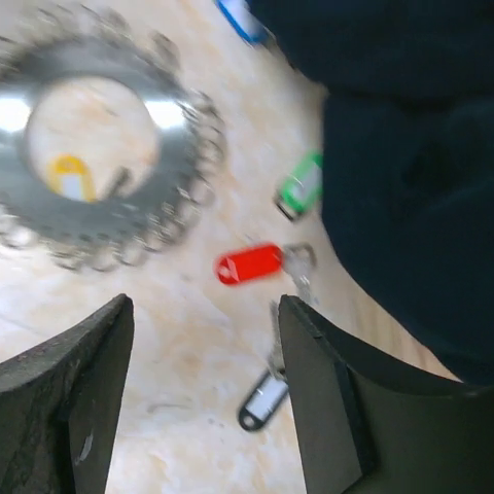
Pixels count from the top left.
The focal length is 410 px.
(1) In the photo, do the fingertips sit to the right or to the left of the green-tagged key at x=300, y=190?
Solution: Left
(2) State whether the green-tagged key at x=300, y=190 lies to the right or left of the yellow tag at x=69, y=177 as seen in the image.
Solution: Right
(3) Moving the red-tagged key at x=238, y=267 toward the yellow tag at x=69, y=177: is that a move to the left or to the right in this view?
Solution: Left
